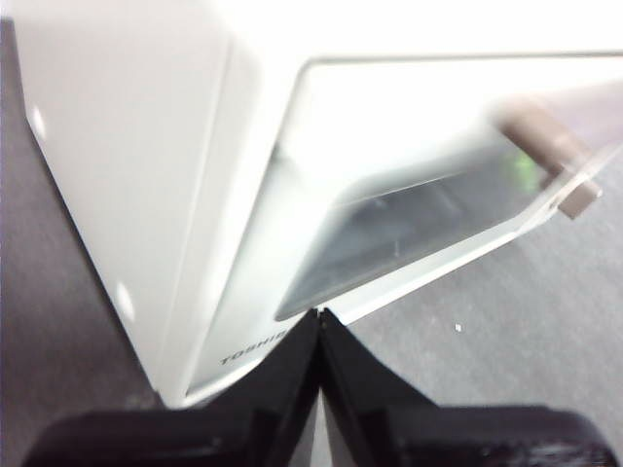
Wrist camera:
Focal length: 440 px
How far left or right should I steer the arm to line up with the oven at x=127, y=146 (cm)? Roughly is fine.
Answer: 6 to the left
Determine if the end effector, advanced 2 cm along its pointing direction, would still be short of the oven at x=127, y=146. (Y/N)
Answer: Y.
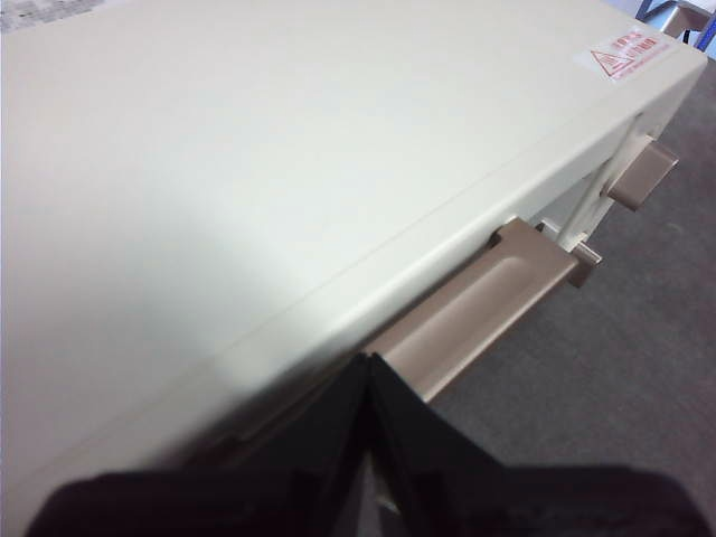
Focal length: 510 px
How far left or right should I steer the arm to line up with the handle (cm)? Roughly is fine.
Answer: 3 to the right
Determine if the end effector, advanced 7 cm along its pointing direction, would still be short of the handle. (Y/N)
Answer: N.
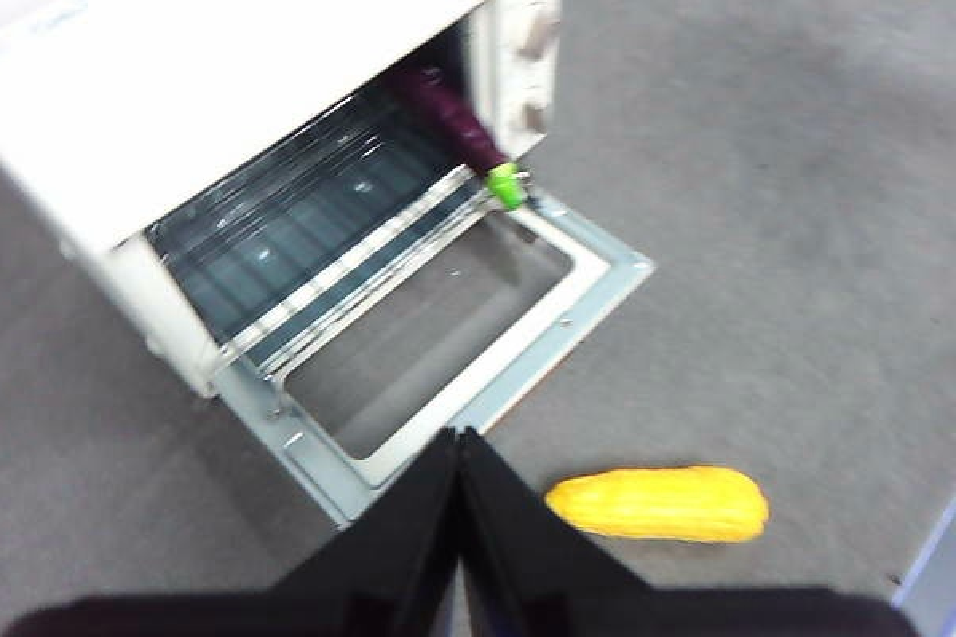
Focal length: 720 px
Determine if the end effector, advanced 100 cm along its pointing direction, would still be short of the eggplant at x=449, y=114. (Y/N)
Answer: N.
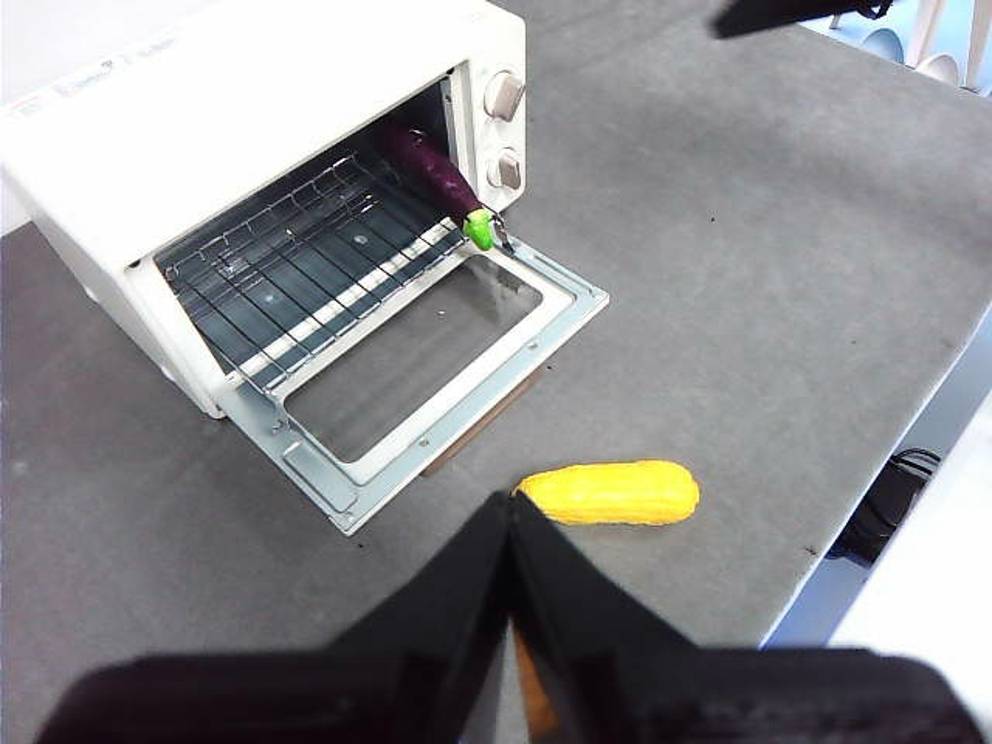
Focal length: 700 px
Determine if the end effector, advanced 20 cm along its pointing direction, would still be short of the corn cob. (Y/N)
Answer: Y.
